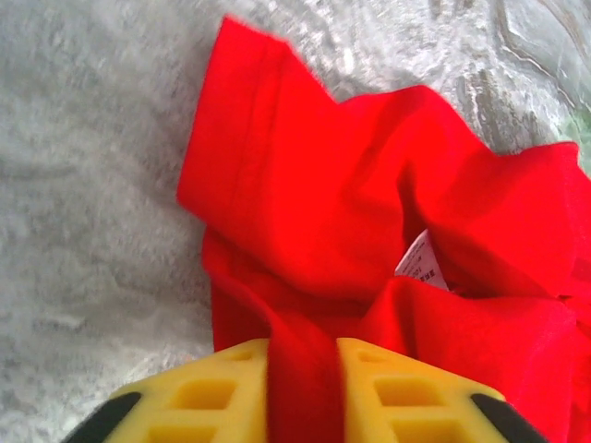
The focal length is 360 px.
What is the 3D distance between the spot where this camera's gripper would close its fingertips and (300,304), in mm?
23

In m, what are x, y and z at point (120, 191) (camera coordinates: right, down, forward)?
(-0.049, -0.008, 0.099)

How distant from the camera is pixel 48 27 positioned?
0.289 ft

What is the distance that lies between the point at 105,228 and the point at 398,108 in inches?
4.45

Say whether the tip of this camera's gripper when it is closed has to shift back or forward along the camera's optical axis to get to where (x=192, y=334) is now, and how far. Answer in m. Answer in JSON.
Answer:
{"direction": "forward", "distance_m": 0.019}

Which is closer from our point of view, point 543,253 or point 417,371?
point 417,371

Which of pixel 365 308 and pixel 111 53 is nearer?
pixel 111 53

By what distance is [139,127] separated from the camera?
0.332 ft

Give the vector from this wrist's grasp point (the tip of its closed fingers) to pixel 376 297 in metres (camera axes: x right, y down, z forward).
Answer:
(0.023, -0.010, 0.025)

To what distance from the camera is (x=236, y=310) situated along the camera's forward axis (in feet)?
0.351

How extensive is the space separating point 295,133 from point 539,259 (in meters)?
0.116

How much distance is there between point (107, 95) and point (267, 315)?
7.2cm

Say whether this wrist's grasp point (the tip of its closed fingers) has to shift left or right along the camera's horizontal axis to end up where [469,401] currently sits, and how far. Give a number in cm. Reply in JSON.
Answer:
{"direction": "right", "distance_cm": 2.8}

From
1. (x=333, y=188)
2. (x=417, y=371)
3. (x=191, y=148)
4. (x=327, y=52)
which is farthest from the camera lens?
(x=327, y=52)

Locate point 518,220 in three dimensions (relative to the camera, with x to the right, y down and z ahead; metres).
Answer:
(0.090, -0.001, 0.149)

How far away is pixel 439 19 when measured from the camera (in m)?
0.180

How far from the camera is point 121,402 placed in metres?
0.062

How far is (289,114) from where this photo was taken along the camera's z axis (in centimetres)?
10.2

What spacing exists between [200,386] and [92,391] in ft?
0.153

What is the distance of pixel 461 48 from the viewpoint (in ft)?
0.631

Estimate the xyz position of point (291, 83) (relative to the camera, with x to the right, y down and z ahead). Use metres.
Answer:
(-0.002, -0.039, 0.102)

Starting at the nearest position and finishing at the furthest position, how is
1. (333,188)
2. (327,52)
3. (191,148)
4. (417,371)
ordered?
1. (417,371)
2. (191,148)
3. (333,188)
4. (327,52)

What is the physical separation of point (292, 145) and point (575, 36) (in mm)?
312

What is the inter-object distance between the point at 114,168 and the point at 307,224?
2.20 inches

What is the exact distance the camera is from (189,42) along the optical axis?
10.8 cm

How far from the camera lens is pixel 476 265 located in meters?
0.146
